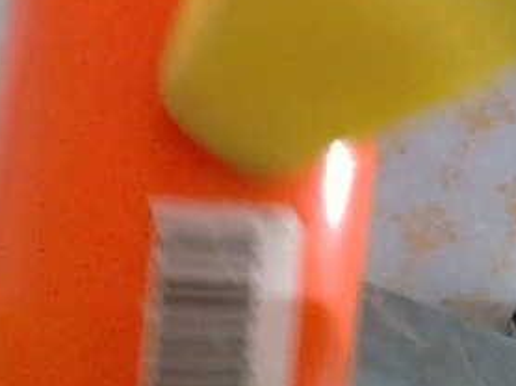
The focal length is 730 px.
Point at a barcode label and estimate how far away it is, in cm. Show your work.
Location: (221, 327)
Endpoints: (143, 368), (289, 378)
Apparent span = sqrt((289 - 143)**2 + (378 - 368)**2) = 146 px
Actual span ~ 1.7 cm
Depth = focal length * actual span / apparent span = 730 * 1.7 / 146 = 8.5 cm
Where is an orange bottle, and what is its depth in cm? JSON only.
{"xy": [156, 377], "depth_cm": 8.0}
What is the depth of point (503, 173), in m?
0.632
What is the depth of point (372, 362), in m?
0.510
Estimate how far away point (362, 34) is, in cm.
6.9
